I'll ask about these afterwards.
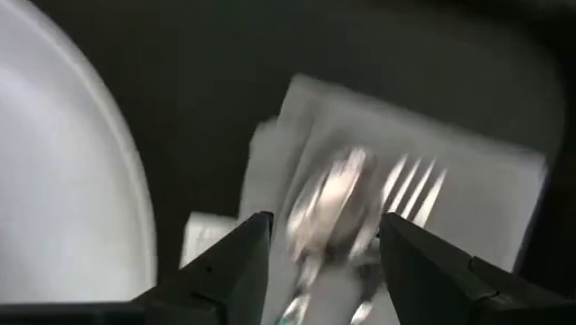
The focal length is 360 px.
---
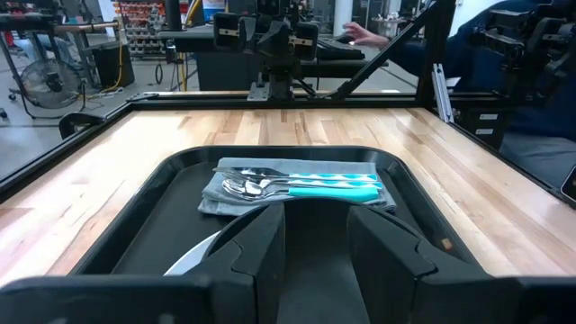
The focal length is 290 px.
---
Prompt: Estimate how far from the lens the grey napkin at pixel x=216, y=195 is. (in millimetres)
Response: Around 361 millimeters.

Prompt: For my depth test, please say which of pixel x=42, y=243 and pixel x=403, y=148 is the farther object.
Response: I'd go with pixel x=403, y=148.

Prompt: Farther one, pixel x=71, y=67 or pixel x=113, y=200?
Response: Pixel x=71, y=67, it's more distant.

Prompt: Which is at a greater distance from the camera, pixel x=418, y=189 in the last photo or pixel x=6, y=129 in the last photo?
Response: Pixel x=6, y=129 in the last photo lies farther out.

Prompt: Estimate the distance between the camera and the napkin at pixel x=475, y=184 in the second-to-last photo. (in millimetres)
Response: I'd say 171 millimeters.

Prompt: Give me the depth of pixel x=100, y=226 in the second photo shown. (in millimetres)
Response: Roughly 330 millimeters.

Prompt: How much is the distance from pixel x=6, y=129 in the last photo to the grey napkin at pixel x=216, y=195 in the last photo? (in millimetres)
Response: I'd say 3397 millimeters.

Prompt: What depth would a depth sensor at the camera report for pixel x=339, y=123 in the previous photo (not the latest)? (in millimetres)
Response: Looks like 169 millimeters.

